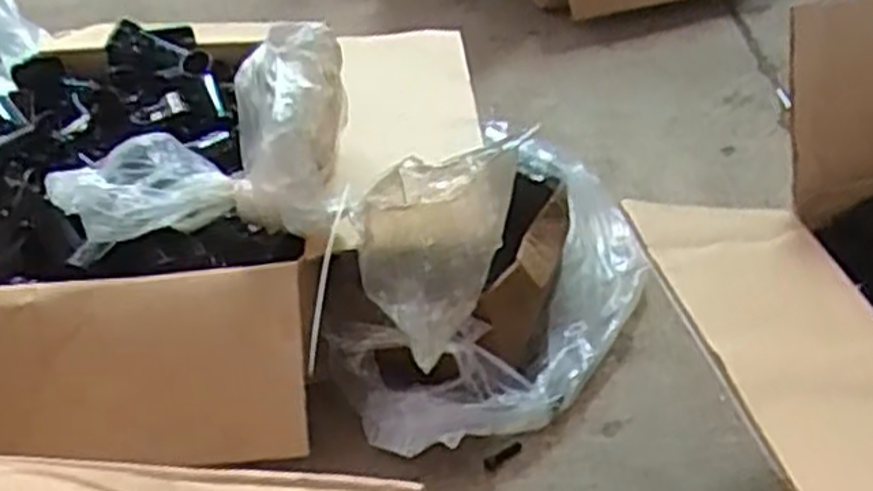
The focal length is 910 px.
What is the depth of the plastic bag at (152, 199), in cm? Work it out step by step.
Edges: (67, 259), (236, 202)
Physical span ≈ 13.0 cm
Span in the image = √((236 - 67)² + (259 - 202)²) = 178 px
Depth = focal length · physical span / span in the image = 910 · 13.0 / 178 = 66.5 cm
